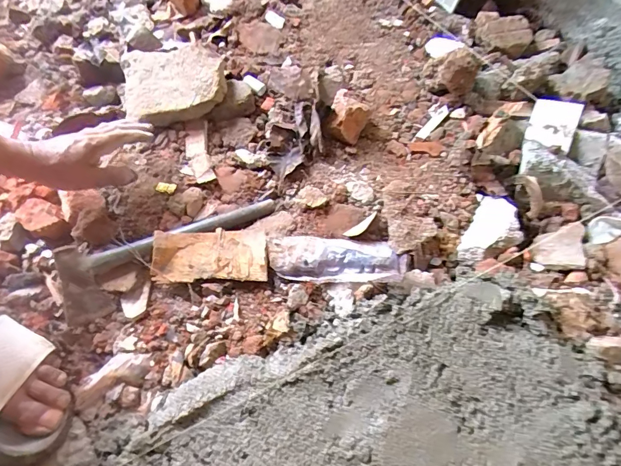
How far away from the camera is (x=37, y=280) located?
514 millimetres

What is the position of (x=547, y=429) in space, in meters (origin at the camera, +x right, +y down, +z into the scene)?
(0.228, 0.190, 0.384)

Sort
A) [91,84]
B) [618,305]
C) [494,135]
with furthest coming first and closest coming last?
[91,84] → [494,135] → [618,305]

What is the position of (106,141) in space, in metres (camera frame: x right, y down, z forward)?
(-0.247, -0.111, 0.483)

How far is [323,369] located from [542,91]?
57.2 centimetres

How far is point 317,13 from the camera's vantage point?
801 millimetres

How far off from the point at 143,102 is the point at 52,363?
0.372 meters

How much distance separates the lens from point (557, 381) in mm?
407

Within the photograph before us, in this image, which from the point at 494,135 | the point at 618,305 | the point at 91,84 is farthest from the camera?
the point at 91,84

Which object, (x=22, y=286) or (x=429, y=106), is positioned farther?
(x=429, y=106)

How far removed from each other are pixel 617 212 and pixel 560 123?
15.8 centimetres

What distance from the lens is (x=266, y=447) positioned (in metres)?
0.389

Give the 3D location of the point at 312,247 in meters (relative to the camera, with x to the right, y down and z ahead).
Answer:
(0.002, 0.019, 0.513)

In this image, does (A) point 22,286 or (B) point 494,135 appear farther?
(B) point 494,135

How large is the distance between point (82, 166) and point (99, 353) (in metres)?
0.222

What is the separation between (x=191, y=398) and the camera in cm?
41.3

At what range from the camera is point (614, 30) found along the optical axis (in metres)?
0.641

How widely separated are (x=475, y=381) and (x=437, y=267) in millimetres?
151

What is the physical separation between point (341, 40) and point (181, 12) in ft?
1.061

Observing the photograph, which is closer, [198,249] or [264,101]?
[198,249]

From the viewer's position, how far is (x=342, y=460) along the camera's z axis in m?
0.379

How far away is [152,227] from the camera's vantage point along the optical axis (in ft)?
1.773

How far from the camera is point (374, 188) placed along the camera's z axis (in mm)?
560
